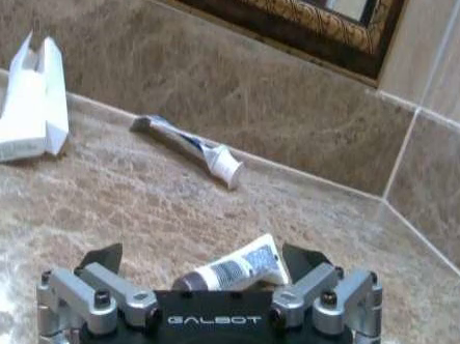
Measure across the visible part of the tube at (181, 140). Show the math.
Actual size ≈ 13.7 cm
Edges: (141, 116), (239, 174)
Size in the image = √((239 - 141)² + (174 - 116)²) = 114 px
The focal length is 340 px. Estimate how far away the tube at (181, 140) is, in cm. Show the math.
Distance from the camera = focal length × actual size / size in the image = 340 × 13.7 / 114 = 40.9 cm
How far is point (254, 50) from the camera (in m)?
0.472
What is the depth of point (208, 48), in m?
0.467
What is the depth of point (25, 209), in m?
0.244
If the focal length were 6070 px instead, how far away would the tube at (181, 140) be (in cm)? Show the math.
Distance from the camera = focal length × actual size / size in the image = 6070 × 13.7 / 114 = 729.5 cm
